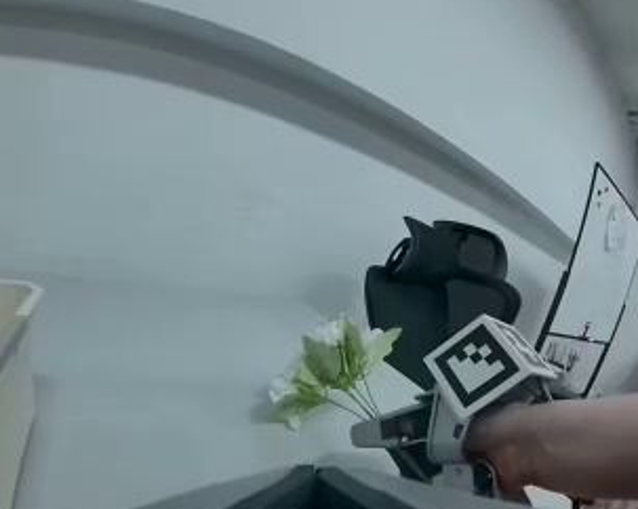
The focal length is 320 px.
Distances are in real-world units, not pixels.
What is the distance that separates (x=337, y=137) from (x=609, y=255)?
5.513 feet

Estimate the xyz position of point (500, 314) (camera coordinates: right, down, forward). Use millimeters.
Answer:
(560, 169, 890)

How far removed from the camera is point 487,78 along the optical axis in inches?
51.75

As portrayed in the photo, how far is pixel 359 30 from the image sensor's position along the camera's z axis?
38.57 inches

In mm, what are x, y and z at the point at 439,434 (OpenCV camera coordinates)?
(92, 133, 205)

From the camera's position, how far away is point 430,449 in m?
0.203

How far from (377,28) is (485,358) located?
1.177m

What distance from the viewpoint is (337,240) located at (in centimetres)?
124.8

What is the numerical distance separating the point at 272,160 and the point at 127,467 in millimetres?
988

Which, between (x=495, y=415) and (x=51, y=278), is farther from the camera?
(x=51, y=278)

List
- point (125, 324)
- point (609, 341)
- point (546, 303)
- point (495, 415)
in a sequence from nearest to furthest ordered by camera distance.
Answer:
point (495, 415), point (125, 324), point (609, 341), point (546, 303)

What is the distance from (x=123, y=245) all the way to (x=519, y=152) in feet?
5.951

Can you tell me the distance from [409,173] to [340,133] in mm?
376

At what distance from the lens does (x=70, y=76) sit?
0.733m

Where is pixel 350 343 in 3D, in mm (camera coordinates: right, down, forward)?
(40, 112, 388)

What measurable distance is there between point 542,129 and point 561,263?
4.332ft

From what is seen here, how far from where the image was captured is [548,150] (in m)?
1.662

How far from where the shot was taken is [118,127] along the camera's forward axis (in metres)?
0.826

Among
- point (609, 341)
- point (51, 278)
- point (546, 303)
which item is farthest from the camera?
point (546, 303)

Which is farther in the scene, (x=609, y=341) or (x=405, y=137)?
(x=609, y=341)

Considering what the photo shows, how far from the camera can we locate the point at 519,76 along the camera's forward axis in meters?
1.428

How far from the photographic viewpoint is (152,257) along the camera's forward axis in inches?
36.70

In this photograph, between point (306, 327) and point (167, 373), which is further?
point (306, 327)
